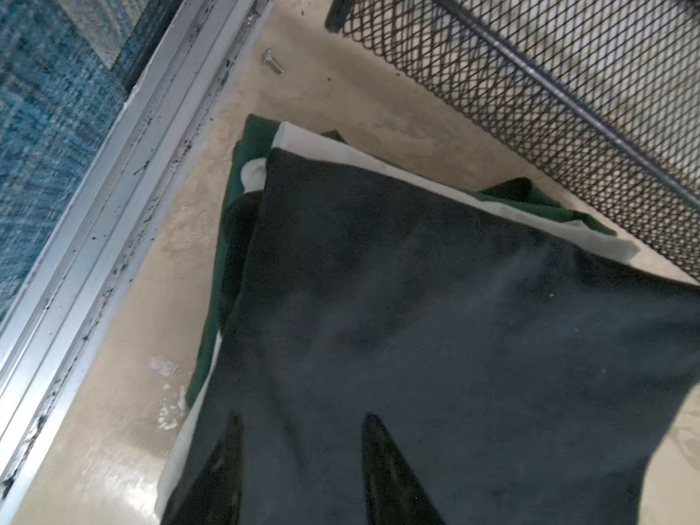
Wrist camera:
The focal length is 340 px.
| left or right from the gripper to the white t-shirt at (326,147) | right |
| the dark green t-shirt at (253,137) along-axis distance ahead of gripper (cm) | 13.1 |
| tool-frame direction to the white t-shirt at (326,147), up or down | up |
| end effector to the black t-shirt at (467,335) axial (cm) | 5.4 |
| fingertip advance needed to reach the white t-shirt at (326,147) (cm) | 10.5 |
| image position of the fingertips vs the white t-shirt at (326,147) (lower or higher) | lower |
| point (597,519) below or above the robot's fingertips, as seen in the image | below |
